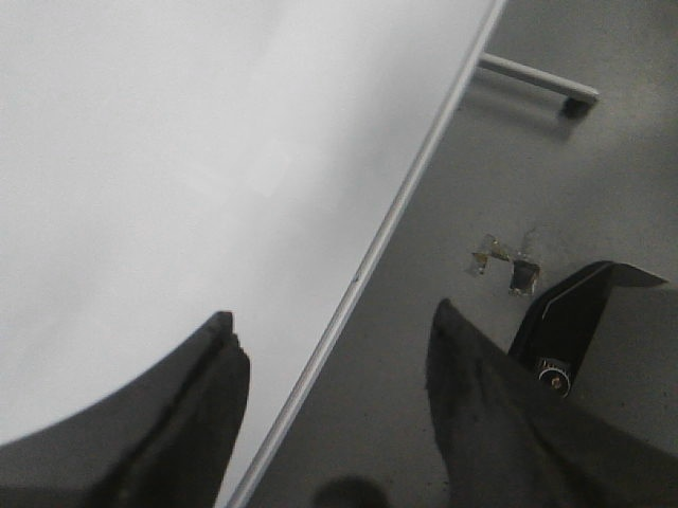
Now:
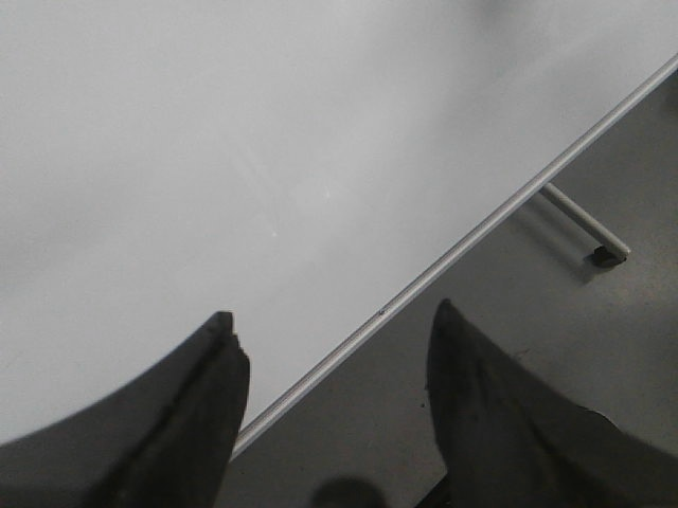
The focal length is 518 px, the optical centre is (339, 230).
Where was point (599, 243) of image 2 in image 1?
[564, 96]
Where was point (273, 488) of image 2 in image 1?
[350, 446]
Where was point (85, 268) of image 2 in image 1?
[23, 387]
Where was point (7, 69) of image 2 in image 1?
out of view
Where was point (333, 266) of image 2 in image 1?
[283, 263]
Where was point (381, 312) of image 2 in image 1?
[356, 278]
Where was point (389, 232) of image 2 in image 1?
[326, 205]
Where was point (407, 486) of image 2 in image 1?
hidden
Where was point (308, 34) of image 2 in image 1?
[137, 54]
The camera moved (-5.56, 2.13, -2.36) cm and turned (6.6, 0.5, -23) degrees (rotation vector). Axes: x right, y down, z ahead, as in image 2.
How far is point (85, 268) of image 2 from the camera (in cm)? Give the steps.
Match in image 1: (23, 387)
Lens distortion: small
Corrected for the turn = (23, 387) rotated by (-6.6, -0.5, 23) degrees = (-41, 310)
Parallax in x = -41 - 85 = -126 px
Pixels from centre = -41 - 339 = -380 px
Depth = (focal length * move right - pixels from centre * move ahead) / parallax = (518 * (-5.56) - (-380) * (-2.36)) / (-126) = (-2880.08 - 896.8) / (-126) = -3776.88 / (-126) = 30.0 cm
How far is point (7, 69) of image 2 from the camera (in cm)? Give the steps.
Match in image 1: out of view, so can't triangulate
Depth: about 24.7 cm
